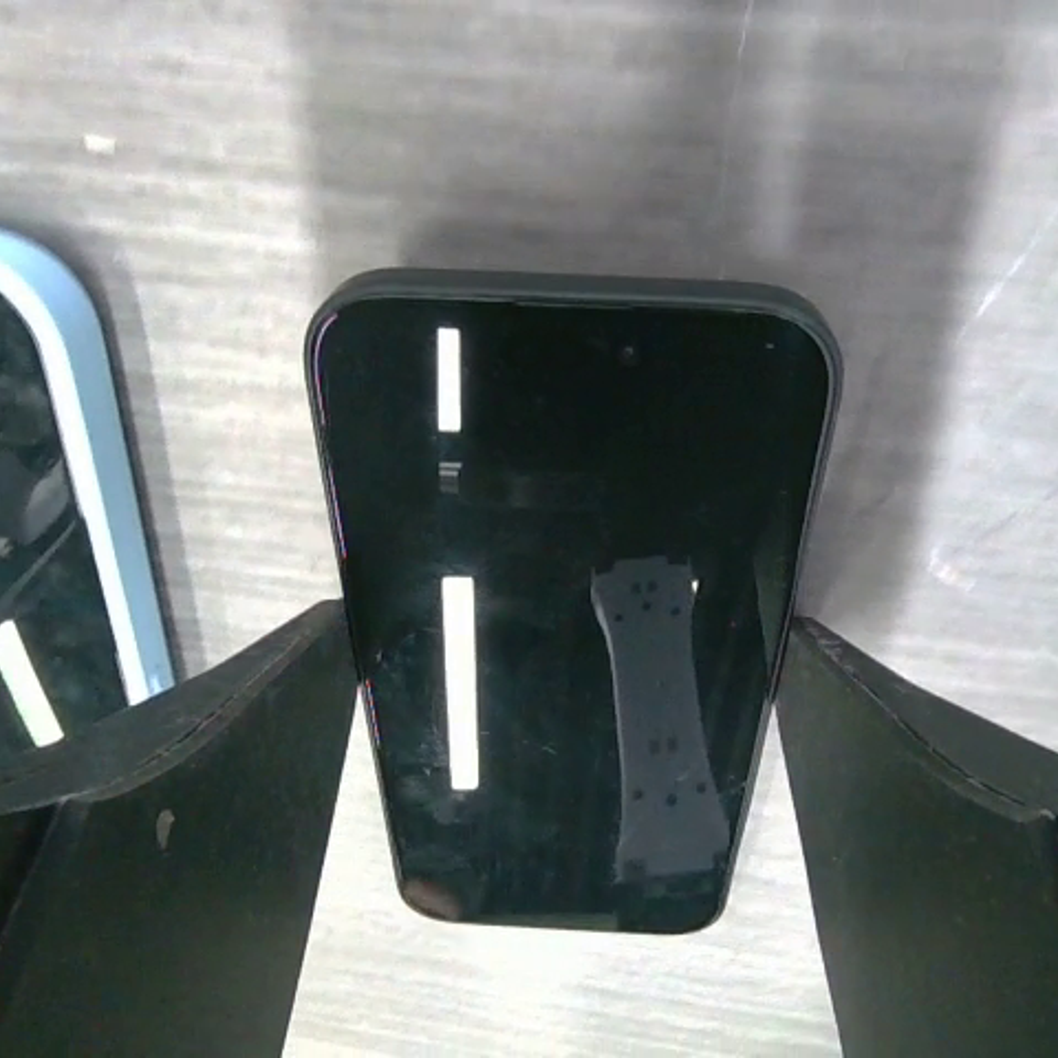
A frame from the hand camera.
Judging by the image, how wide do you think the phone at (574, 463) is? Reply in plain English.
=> The phone at (574, 463) measures 7.1 centimeters across.
